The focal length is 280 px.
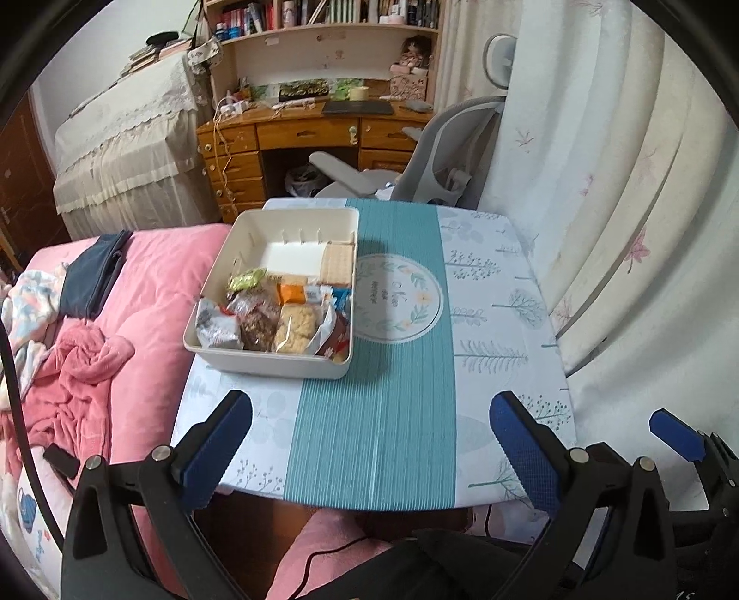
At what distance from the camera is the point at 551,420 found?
14.88 inches

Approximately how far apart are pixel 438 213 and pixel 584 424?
0.58m

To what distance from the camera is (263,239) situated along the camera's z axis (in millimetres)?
576

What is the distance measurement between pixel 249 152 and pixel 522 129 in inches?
47.89

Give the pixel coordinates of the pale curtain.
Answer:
[623, 194]

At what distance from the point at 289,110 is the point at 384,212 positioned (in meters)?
0.91

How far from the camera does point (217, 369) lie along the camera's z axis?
1.327ft

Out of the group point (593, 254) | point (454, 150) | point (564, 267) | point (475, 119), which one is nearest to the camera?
point (593, 254)

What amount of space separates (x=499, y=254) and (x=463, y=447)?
43.7 cm

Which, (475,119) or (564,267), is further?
(475,119)

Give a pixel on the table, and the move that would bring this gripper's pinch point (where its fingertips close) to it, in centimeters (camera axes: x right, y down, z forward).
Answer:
[396, 415], offset (4.2, 11.2, 25.8)

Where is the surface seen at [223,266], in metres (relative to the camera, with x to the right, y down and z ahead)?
(-0.259, -0.084, 0.462)

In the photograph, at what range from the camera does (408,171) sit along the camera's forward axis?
66.7 cm

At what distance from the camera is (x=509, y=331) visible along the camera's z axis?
0.48 m

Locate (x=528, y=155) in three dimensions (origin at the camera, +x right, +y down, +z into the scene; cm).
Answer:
(37.5, -37.0, 51.3)

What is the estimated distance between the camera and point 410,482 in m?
0.33

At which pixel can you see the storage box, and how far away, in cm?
[273, 364], 36.6 cm

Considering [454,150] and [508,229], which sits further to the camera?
[454,150]

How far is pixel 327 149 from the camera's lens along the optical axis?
1202mm

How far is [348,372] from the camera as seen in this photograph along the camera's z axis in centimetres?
42.6
